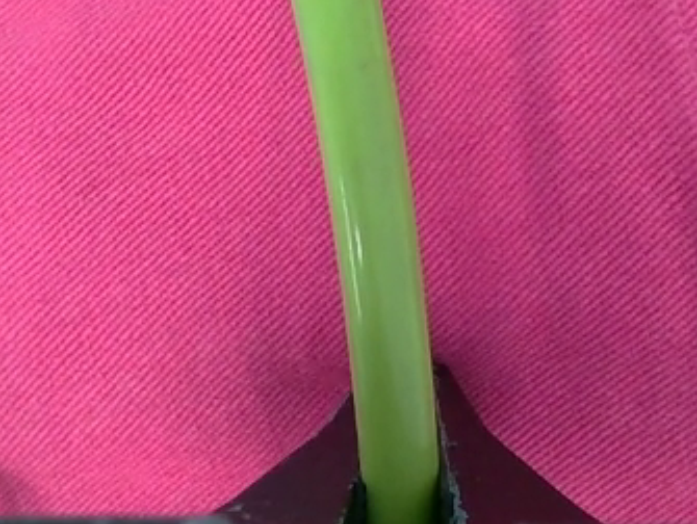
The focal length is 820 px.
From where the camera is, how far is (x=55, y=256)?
0.15 meters

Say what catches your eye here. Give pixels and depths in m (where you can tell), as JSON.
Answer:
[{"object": "bright pink trousers", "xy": [625, 208], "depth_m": 0.121}, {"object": "lime-green hanger", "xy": [375, 208]}]

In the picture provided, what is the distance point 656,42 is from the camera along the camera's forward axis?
120 mm

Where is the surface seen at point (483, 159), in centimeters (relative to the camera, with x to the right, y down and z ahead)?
(2.2, -1.6, 12.9)

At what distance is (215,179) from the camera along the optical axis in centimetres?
14.3

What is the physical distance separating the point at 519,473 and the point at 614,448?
36mm

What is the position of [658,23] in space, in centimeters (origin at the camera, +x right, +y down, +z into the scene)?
(4.7, -3.6, 12.0)

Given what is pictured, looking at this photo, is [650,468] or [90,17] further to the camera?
[90,17]

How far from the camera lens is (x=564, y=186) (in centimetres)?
12.4

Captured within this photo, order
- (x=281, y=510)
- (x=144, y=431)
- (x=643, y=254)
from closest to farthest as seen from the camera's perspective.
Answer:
(x=281, y=510) → (x=643, y=254) → (x=144, y=431)

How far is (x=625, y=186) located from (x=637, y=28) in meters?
0.02

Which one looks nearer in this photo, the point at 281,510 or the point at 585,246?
the point at 281,510

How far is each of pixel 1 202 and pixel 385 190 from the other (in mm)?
84

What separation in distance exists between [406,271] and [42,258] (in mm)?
79

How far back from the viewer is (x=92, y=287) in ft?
0.48

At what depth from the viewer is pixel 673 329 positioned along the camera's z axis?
0.12 metres

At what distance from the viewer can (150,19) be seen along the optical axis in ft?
0.47

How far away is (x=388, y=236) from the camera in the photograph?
0.10m
